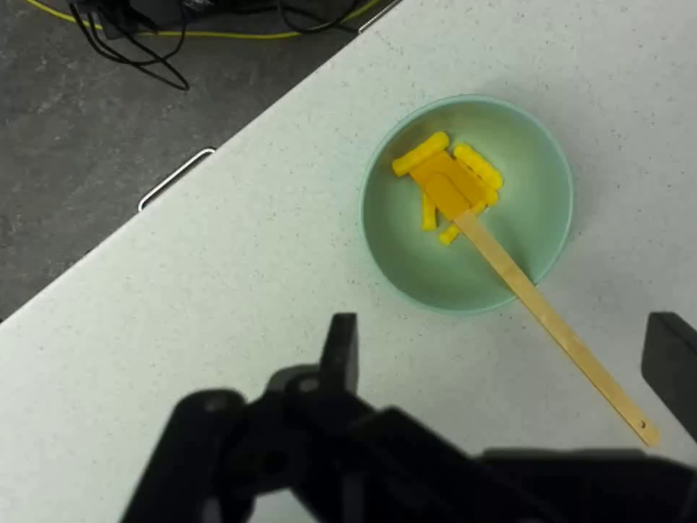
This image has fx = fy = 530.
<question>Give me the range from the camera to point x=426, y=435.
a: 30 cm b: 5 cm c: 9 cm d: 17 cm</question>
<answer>c</answer>
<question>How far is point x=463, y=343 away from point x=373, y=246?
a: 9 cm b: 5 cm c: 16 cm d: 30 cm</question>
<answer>c</answer>
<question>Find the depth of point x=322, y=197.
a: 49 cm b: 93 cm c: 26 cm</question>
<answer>a</answer>
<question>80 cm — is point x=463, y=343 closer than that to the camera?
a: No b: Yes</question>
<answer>b</answer>
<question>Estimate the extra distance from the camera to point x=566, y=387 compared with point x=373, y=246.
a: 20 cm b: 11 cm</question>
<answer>b</answer>
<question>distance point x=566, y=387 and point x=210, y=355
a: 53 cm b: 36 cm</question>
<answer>b</answer>
